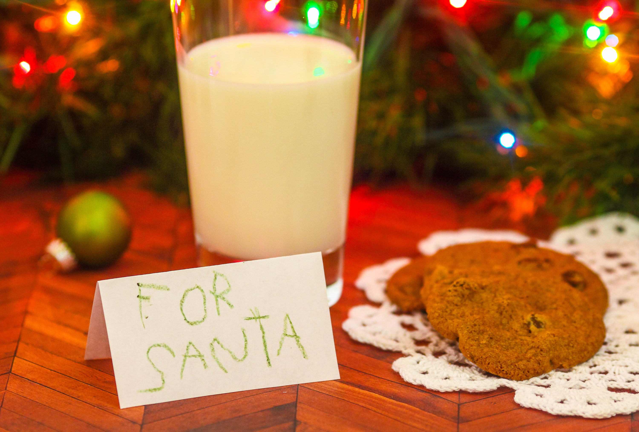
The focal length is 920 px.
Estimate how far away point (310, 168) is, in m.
0.356
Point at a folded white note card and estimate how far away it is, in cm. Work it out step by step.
Location: (215, 329)
Edges: (86, 342), (330, 317)
Size in the image = √((330 − 86)² + (342 − 317)²) = 245 px
Actual size ≈ 8.7 cm
Distance = focal length × actual size ÷ size in the image = 920 × 8.7 ÷ 245 = 32.7 cm
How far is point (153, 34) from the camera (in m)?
0.459
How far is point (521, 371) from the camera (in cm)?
32.5
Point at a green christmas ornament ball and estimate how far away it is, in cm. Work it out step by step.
Location: (94, 228)
Edges: (76, 195), (114, 261)
Size in the image = √((114 − 76)² + (261 − 195)²) = 76 px
Actual size ≈ 3.3 cm
Distance = focal length × actual size ÷ size in the image = 920 × 3.3 ÷ 76 = 39.9 cm
